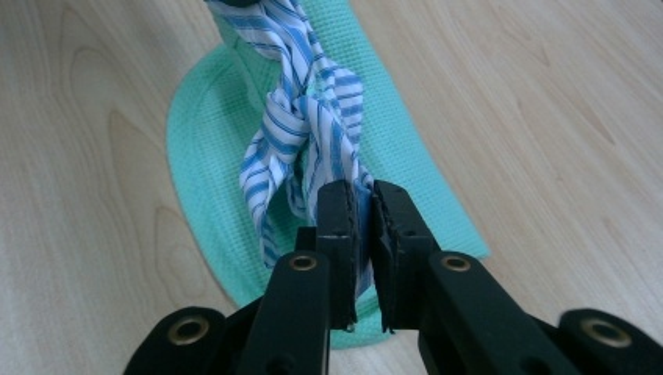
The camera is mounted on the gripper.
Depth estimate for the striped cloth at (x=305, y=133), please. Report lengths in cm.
About 10.4 cm
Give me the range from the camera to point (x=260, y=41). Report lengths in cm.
About 10.4 cm
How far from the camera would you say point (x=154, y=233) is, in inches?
About 5.9 in
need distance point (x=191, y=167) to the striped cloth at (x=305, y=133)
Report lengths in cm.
About 8.5 cm
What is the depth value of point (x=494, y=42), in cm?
About 24.8 cm
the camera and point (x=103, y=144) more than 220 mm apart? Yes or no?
No
